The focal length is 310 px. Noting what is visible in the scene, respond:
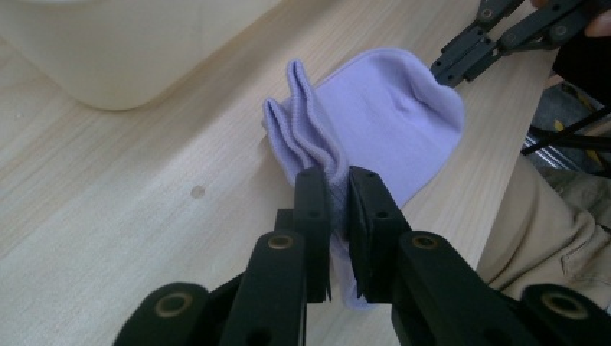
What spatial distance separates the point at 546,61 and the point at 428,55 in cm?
12.6

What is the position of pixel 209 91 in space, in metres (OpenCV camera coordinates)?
(-0.053, -0.045, 0.171)

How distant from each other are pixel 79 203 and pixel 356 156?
0.14 metres

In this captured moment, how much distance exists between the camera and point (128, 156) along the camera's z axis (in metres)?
0.15

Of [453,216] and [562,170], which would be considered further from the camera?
[562,170]

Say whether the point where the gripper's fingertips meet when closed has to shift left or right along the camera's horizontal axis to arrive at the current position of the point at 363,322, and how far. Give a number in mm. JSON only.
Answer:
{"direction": "right", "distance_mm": 20}

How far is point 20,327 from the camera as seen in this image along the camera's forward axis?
0.12 metres

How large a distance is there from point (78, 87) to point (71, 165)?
0.04 meters

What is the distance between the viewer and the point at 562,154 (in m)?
1.17

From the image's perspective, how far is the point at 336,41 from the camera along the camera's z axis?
0.681 feet

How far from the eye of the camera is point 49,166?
0.454ft

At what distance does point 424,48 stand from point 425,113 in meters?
0.07

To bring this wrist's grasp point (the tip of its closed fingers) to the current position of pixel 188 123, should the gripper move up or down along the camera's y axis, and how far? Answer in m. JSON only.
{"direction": "up", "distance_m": 0.033}

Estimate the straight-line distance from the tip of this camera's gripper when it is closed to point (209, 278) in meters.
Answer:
0.07

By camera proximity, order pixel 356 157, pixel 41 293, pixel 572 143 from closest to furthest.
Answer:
pixel 41 293 < pixel 356 157 < pixel 572 143

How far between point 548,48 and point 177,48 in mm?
201

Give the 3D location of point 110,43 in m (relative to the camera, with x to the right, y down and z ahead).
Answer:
(-0.068, -0.045, 0.108)

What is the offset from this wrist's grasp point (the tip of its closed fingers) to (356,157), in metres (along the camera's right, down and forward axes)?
(0.019, -0.016, 0.065)

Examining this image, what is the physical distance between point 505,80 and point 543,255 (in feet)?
0.55

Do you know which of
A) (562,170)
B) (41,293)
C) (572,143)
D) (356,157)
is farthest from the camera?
(572,143)

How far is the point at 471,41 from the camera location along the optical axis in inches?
7.13

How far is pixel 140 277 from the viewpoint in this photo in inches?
5.34

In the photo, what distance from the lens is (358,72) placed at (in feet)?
0.62

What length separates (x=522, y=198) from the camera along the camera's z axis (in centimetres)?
29.4

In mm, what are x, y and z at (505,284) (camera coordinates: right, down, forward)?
(184, 103, 286)

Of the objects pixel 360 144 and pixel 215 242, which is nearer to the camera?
pixel 215 242

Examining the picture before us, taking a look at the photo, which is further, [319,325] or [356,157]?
[356,157]
